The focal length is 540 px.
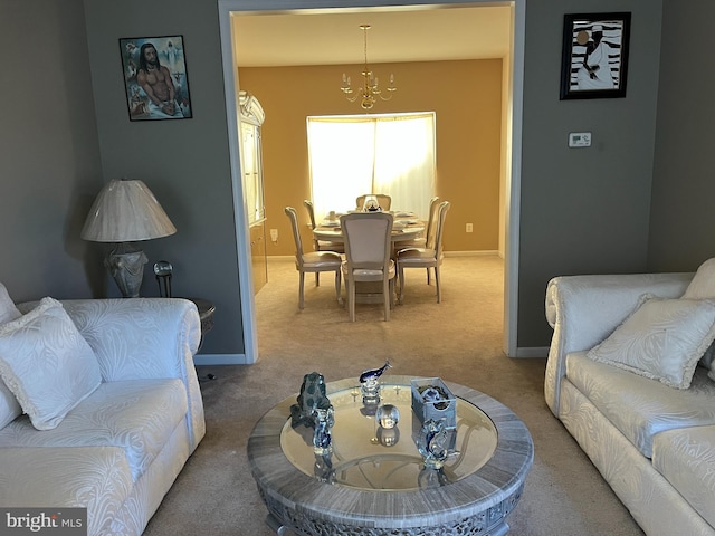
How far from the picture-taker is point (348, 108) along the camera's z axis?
6.94 meters

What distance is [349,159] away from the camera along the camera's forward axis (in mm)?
7258

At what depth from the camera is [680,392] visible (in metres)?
1.98

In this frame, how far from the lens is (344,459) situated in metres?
1.67

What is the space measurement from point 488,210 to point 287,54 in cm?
316

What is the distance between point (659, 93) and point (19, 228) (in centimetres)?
354

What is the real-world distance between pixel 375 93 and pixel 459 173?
1486mm

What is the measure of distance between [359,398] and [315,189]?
17.8 ft

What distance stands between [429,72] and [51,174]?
506cm

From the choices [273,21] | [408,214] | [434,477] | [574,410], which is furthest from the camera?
[408,214]

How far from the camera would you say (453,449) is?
1683 millimetres

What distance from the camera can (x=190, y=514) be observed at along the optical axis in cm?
205

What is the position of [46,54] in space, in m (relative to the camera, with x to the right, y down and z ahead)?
(-1.63, -1.12, 2.85)

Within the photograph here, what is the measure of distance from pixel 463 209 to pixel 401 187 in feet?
2.86

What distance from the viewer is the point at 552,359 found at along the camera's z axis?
8.71 ft

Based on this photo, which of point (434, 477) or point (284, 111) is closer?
point (434, 477)

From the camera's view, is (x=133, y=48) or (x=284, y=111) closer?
(x=133, y=48)

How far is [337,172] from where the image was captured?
728cm

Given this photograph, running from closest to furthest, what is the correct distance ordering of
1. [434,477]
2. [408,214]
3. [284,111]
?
[434,477]
[408,214]
[284,111]

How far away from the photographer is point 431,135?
275 inches

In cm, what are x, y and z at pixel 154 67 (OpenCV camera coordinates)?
(-122, -121, 328)

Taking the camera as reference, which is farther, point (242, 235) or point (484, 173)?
point (484, 173)

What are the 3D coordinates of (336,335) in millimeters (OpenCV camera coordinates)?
(-157, 513, 4125)
